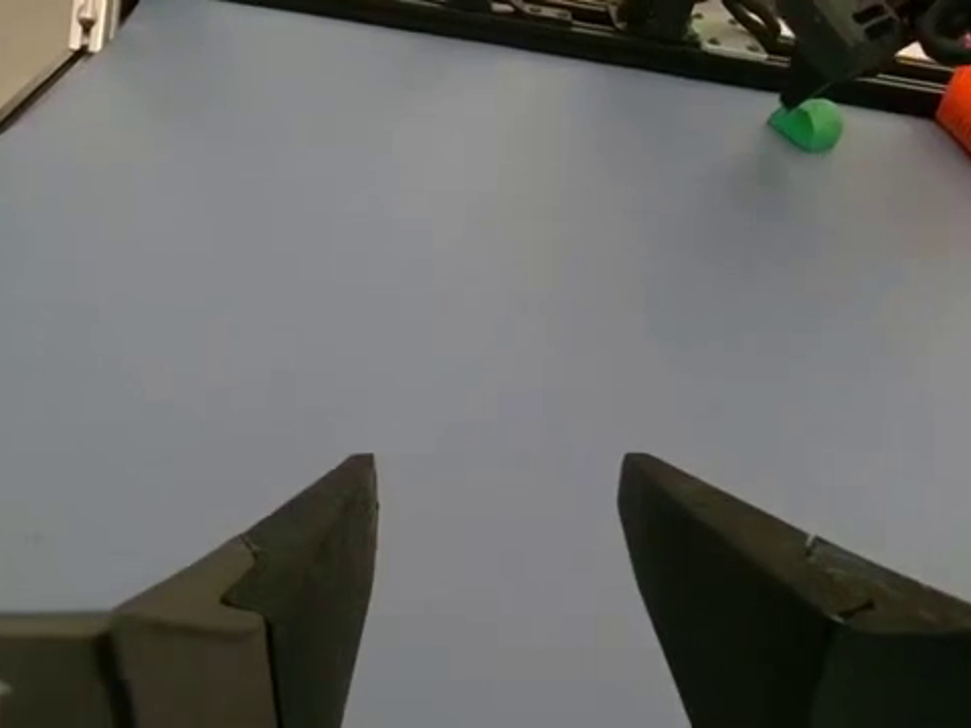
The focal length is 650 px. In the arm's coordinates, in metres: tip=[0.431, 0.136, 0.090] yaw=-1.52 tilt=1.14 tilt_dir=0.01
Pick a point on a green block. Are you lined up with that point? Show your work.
Green block: at (808, 124)
Where the gripper would land if lowered vertically: (446, 673)
Error right in the image ≈ 0.234 m
Error up in the image ≈ 0.336 m
Image right, in the arm's axes = (cos(yaw), sin(yaw)) = (cos(-1.52), sin(-1.52)) = (0.051, -0.999)
Image up, in the arm's axes = (-sin(yaw), cos(yaw)) = (0.999, 0.051)
Move = error right × image right + error up × image up = 0.234 × (0.051, -0.999) + 0.336 × (0.999, 0.051) = (0.348, -0.217) m
Target = tip + move = (0.431, 0.136) + (0.348, -0.217) = (0.779, -0.081) m
Length of the move = √(0.348² + (-0.217)²) = 0.410 m
Lined up (within 0.02 m)? 0.410 ≥ 0.02, so no
